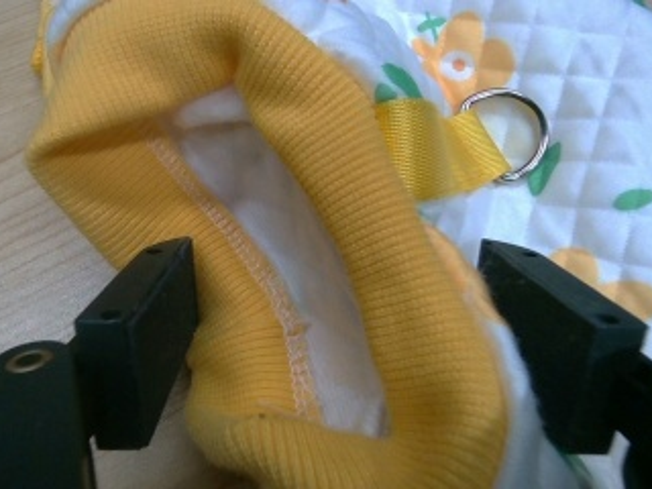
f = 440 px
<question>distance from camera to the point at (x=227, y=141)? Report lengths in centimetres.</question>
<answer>Roughly 9.0 centimetres from the viewpoint.</answer>
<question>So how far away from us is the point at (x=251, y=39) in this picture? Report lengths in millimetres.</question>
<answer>75 millimetres or so.</answer>
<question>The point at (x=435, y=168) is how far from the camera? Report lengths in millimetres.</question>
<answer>It's 97 millimetres away.</answer>
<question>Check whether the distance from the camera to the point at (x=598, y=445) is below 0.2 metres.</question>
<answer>Yes</answer>
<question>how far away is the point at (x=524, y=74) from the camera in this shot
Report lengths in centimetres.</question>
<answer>12.1 centimetres.</answer>
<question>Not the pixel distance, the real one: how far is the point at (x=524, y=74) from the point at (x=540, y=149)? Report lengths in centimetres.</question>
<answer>It comes to 2.1 centimetres.</answer>
